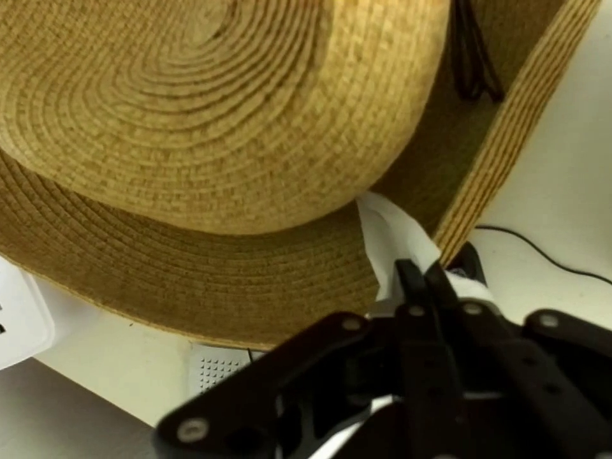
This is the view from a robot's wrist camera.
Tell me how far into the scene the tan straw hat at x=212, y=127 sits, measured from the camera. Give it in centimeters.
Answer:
13.0
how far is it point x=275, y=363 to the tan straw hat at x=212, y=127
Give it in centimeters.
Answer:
6.6
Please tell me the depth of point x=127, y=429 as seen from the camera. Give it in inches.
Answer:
12.0
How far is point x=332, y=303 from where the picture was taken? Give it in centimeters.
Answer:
18.2
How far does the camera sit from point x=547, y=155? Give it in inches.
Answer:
8.1
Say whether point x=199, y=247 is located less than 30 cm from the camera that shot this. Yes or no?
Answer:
Yes
